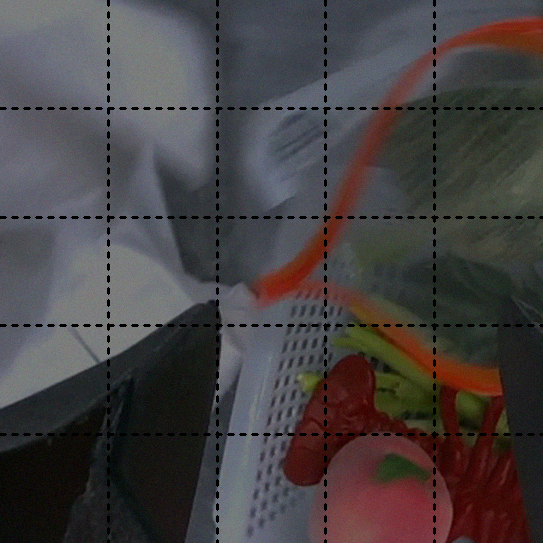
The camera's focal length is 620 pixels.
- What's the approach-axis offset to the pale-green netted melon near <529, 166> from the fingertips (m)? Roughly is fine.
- about 0.05 m
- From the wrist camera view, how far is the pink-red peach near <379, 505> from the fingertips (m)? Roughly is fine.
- about 0.18 m
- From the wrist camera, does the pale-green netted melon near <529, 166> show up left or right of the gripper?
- right
